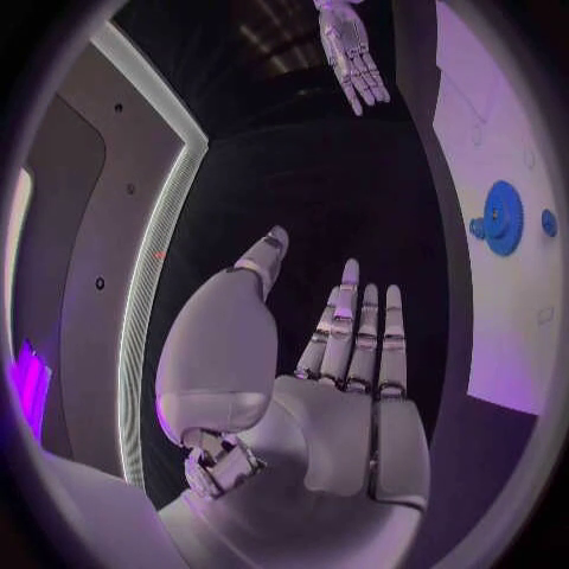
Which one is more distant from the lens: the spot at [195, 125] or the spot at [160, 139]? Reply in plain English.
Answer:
Looking at the spot at [195, 125] and the spot at [160, 139], the one further back is the spot at [195, 125].
